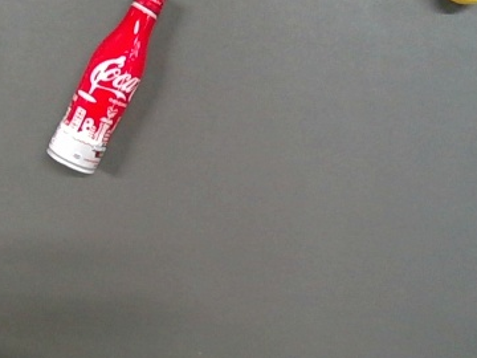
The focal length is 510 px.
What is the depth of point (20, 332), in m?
0.59
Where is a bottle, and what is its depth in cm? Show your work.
Location: (113, 74)
Edge pixels: (88, 66), (134, 89)
Size in the image = √((134 - 88)² + (89 - 66)²) = 51 px
Real size ≈ 4.9 cm
Depth = focal length · real size / size in the image = 510 · 4.9 / 51 = 49.0 cm
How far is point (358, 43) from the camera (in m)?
0.52
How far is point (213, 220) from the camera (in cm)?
55.6
